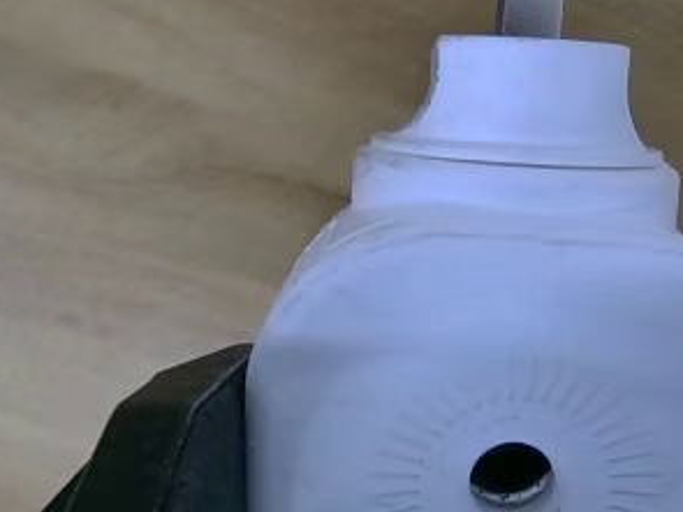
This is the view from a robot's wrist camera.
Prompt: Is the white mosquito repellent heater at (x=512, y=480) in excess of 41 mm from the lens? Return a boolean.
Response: True

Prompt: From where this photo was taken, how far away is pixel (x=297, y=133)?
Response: 13.1 cm.

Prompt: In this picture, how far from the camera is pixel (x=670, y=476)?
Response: 8.5 cm.

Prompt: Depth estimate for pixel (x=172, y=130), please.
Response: 13.3 cm.

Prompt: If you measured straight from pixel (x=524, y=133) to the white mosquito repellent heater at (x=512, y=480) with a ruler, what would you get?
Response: 3.4 cm.

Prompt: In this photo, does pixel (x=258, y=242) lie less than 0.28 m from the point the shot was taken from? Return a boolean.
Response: True

